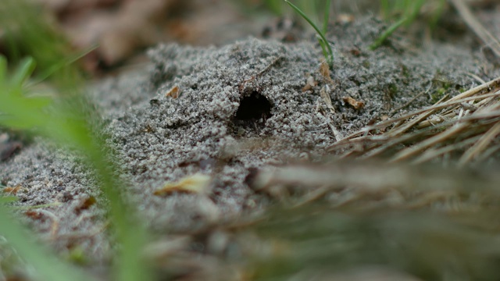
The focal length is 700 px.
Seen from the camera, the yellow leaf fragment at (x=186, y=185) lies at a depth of 16.7 centimeters.
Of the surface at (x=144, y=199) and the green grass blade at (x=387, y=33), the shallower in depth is the surface at (x=144, y=199).
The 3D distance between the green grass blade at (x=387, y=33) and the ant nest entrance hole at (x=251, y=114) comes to 5.5 centimeters.
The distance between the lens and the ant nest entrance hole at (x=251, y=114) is 19.7 centimeters.
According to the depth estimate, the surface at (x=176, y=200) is 16.3 centimeters from the camera.
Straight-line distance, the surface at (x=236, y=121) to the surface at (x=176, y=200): 3.7 centimeters.
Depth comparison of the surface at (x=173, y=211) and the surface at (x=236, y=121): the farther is the surface at (x=236, y=121).
